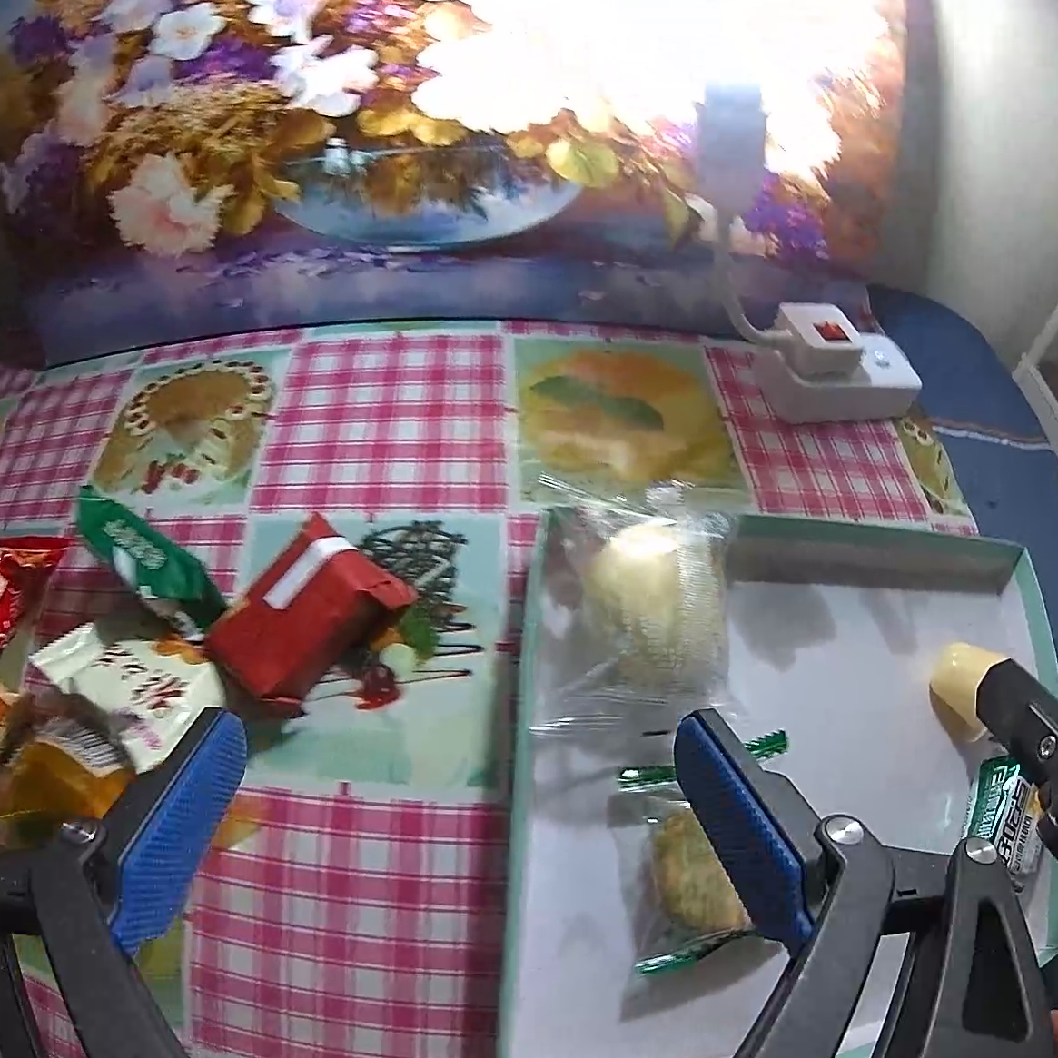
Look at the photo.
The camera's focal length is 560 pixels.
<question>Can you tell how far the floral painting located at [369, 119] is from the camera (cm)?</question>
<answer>About 22.5cm.</answer>
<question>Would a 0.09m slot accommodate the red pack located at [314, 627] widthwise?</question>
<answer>Yes.</answer>
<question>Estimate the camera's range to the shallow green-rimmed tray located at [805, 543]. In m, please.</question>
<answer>About 0.217m.</answer>
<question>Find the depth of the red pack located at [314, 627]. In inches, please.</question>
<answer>About 8.0in.</answer>
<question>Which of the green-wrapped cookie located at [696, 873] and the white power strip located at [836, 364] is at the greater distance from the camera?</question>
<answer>The white power strip.</answer>
